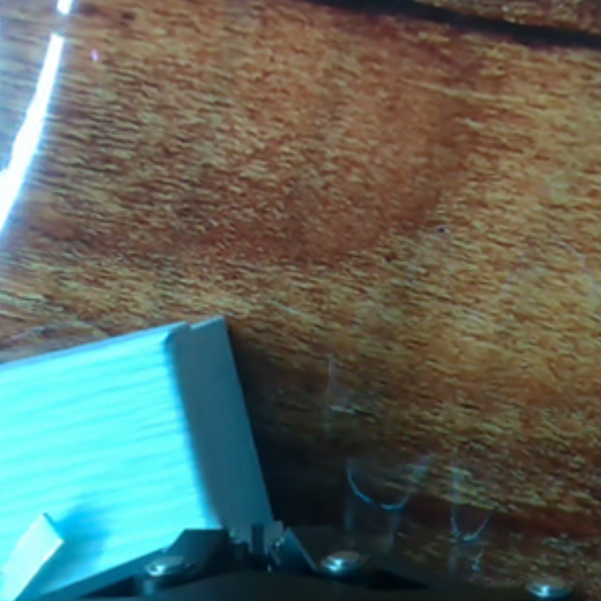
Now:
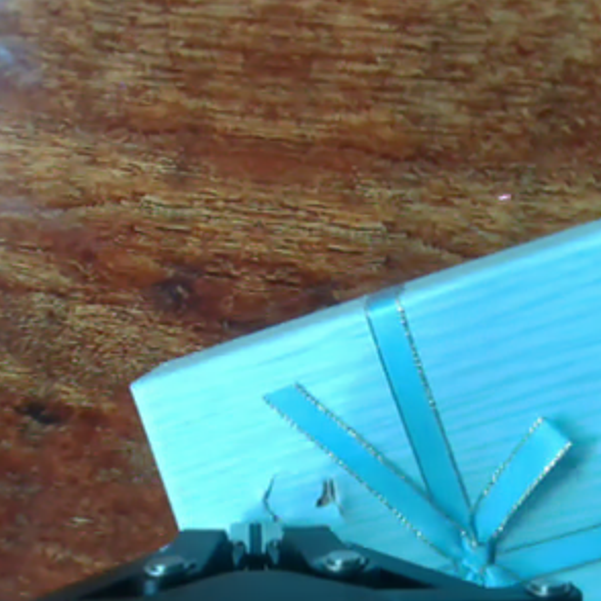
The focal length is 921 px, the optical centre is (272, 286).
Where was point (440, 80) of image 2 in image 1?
[97, 171]
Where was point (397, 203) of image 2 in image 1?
[56, 279]
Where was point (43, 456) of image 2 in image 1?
out of view
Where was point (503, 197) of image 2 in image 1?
[146, 284]
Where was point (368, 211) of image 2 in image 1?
[31, 283]
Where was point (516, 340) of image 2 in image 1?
[8, 440]
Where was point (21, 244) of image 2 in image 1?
out of view
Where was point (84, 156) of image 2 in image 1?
out of view
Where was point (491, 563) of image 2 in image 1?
out of view
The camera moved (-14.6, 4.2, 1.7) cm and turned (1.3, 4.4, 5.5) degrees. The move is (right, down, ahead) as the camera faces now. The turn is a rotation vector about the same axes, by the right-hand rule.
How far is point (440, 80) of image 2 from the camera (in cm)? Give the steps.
In image 1: (97, 171)
Lens distortion: small
With the camera's turn undone = (97, 171) rotated by (-1.3, -4.4, -5.5) degrees = (14, 211)
Disparity in x = 14 - 440 = -426 px
Pixels from centre = 14 - 272 = -258 px
Depth = (focal length * move right - pixels from centre * move ahead) / disparity = (921 * (-14.6) - (-258) * 1.7) / (-426) = (-13446.6 - (-438.6)) / (-426) = -13008 / (-426) = 30.5 cm
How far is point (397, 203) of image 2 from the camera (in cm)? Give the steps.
In image 1: (56, 279)
Lens distortion: small
With the camera's turn undone = (56, 279) rotated by (-1.3, -4.4, -5.5) degrees = (-19, 325)
Disparity in x = -19 - 397 = -416 px
Pixels from centre = -19 - 272 = -291 px
Depth = (focal length * move right - pixels from centre * move ahead) / disparity = (921 * (-14.6) - (-291) * 1.7) / (-416) = (-13446.6 - (-494.7)) / (-416) = -12951.9 / (-416) = 31.1 cm
